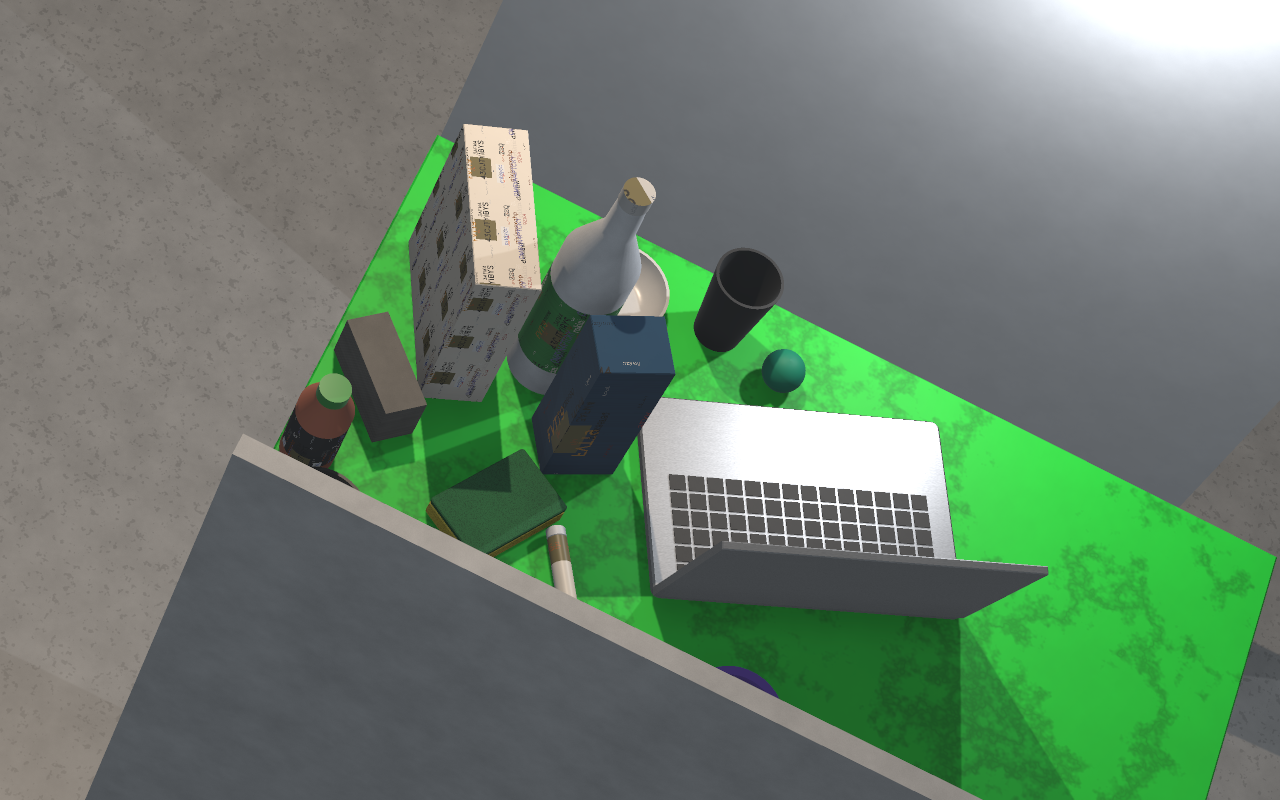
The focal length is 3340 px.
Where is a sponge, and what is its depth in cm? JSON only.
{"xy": [498, 505], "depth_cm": 307.0}
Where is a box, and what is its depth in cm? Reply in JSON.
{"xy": [474, 263], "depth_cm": 297.2}
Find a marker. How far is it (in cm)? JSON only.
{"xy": [560, 559], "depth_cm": 307.0}
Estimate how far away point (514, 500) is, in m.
3.078
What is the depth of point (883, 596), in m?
3.096
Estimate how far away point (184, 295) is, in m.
4.081
